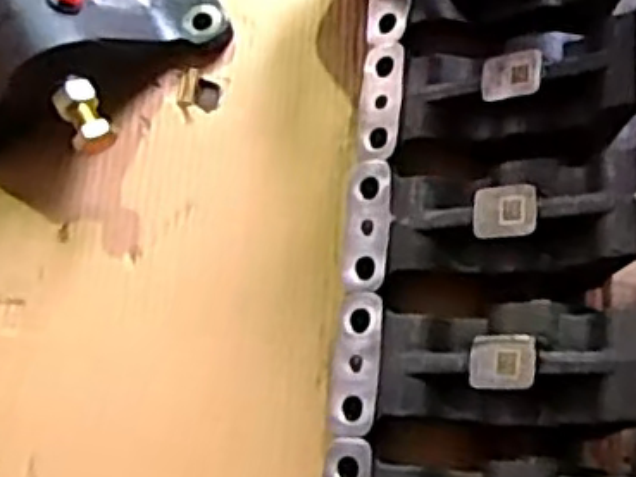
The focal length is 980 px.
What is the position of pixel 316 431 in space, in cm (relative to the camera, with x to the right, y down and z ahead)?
(0.0, 12.1, 65.0)

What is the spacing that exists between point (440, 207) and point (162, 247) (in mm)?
185

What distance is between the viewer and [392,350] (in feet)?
1.91

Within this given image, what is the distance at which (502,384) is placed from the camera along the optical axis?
1.738 feet

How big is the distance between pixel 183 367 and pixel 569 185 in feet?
0.89

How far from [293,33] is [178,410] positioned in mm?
258

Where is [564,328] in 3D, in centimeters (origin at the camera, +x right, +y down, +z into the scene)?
(13.4, 4.8, 53.7)

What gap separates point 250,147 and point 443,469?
0.24 m

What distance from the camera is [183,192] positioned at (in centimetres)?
65.4

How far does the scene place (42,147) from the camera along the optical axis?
0.67m

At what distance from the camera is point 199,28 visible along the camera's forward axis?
0.66m

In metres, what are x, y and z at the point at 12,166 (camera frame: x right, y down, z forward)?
(-0.201, -0.049, 0.668)

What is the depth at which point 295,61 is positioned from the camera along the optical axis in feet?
2.20

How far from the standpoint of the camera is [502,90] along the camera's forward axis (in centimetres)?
57.0

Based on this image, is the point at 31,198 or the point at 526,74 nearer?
the point at 526,74

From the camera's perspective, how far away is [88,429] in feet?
2.08

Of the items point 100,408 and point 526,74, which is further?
point 100,408

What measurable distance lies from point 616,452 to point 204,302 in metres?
0.27

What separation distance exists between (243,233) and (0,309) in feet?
0.52

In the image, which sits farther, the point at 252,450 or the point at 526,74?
the point at 252,450

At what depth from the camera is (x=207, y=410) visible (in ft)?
2.12
